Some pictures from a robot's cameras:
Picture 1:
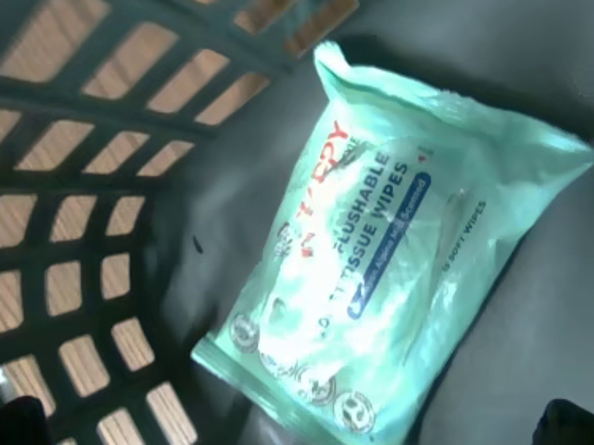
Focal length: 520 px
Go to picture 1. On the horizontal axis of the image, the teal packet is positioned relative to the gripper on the right.
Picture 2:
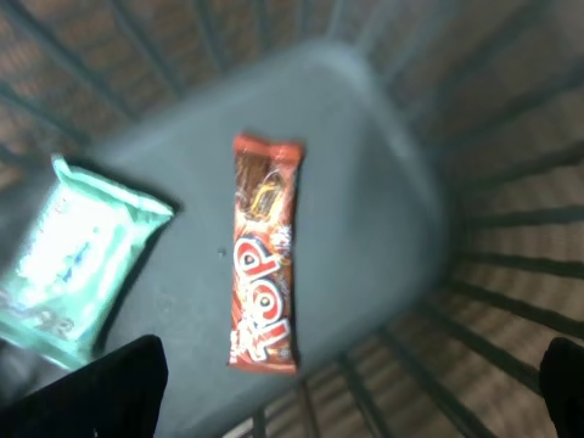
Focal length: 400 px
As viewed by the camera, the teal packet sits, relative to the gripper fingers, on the left.
